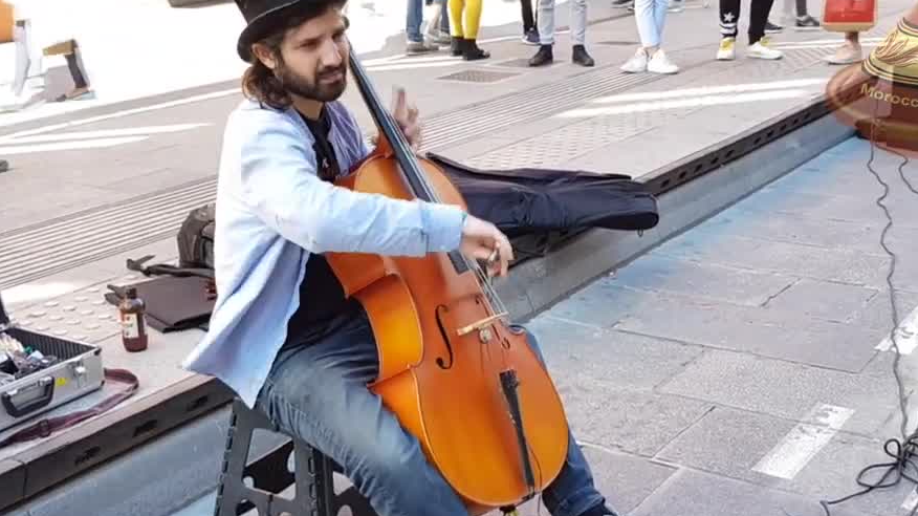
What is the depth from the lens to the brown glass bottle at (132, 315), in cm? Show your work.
Opposite edges: (127, 286), (137, 352)
Real size parallel to the image plane: about 19.6 cm
Apparent size = sqrt((137 - 127)^2 + (352 - 286)^2) = 67 px
Focal length: about 1280 px
Distance = focal length * real size / apparent size = 1280 * 19.6 / 67 = 374.4 cm
